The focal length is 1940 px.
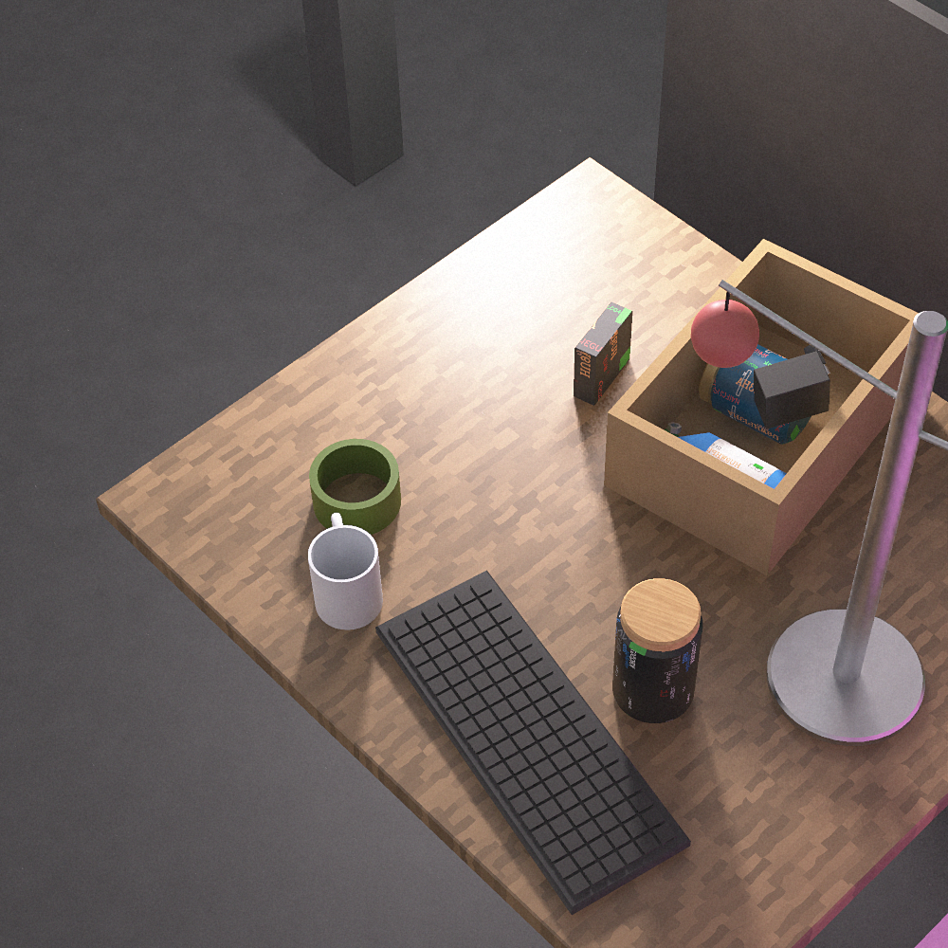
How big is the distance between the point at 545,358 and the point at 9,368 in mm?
1371

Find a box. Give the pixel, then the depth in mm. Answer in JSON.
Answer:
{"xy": [792, 390], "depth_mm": 1947}

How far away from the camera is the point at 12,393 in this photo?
3.20 meters

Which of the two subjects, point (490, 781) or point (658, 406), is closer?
point (490, 781)

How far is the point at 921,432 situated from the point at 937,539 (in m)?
0.44

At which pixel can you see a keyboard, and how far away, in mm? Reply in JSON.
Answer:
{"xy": [533, 741], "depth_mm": 1843}

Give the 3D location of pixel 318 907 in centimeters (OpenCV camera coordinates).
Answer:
(-21.1, 58.6, 262.4)

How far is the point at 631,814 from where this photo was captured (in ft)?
5.88

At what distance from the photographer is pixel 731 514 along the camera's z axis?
194.1 centimetres

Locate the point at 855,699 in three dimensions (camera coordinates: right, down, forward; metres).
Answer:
(0.367, 0.216, 1.867)

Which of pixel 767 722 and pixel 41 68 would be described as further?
pixel 41 68

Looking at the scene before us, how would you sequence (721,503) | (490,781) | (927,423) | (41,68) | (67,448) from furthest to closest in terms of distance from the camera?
(41,68) → (67,448) → (927,423) → (721,503) → (490,781)

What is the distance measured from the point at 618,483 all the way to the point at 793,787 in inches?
15.00

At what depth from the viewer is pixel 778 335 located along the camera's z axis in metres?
2.17

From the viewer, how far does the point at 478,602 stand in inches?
76.45

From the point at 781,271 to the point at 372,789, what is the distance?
103.4 cm

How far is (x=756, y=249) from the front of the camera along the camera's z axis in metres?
2.09

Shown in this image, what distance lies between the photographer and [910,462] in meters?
1.61

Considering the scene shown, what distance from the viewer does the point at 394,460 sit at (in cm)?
201.6
